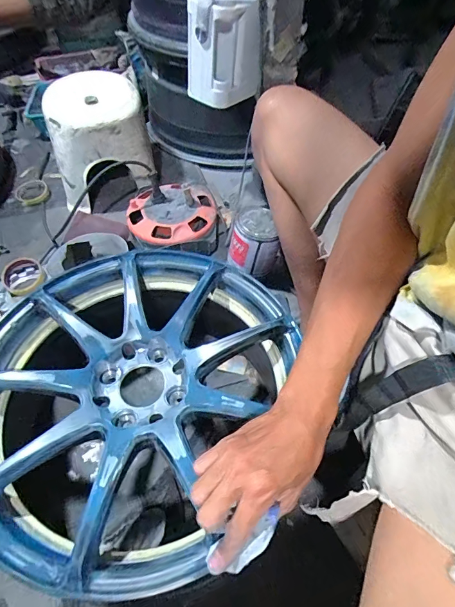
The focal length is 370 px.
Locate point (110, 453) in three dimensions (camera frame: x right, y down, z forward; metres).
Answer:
(-0.130, 0.165, 0.413)

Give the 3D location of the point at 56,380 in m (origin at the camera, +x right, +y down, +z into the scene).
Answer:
(-0.215, 0.097, 0.466)

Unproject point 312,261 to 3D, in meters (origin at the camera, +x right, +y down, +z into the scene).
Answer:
(0.127, -0.063, 0.556)

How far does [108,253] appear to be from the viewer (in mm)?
785

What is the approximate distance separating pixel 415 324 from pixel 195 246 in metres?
0.554

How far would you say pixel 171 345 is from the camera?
0.521m

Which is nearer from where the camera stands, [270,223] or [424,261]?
[424,261]

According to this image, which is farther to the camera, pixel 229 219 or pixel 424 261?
pixel 229 219

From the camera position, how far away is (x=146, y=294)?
2.016 ft

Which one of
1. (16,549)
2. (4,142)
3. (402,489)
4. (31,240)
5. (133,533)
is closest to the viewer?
(402,489)

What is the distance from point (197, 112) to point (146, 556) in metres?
0.986

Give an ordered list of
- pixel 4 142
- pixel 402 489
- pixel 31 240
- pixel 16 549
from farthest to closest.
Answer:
pixel 4 142, pixel 31 240, pixel 16 549, pixel 402 489

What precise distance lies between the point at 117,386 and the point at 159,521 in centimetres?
19.9

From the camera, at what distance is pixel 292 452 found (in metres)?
0.336

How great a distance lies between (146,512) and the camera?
20.93 inches

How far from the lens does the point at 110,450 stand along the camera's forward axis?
416mm

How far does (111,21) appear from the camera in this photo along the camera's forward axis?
1345mm

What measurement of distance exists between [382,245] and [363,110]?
46.01 inches

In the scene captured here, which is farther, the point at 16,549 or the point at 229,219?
the point at 229,219

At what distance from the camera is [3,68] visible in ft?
4.523

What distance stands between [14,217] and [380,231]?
884 mm

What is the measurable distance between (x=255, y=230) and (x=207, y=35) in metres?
0.340

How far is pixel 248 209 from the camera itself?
80.3 cm
